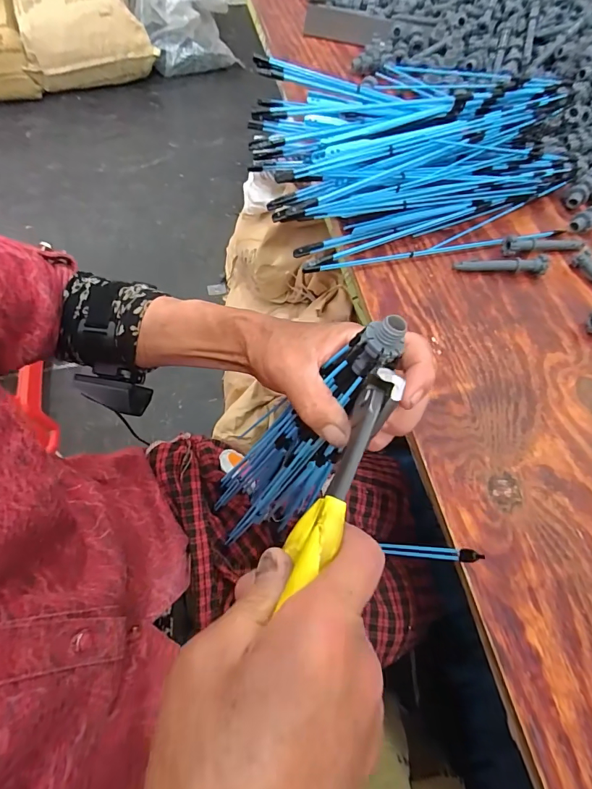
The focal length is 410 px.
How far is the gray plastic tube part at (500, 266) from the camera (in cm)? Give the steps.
Endpoints: (452, 265), (548, 265)
Real size ≈ 10.2 cm
Apparent size = 548 - 452 = 96 px
Depth = focal length · real size / apparent size = 410 · 10.2 / 96 = 43.6 cm
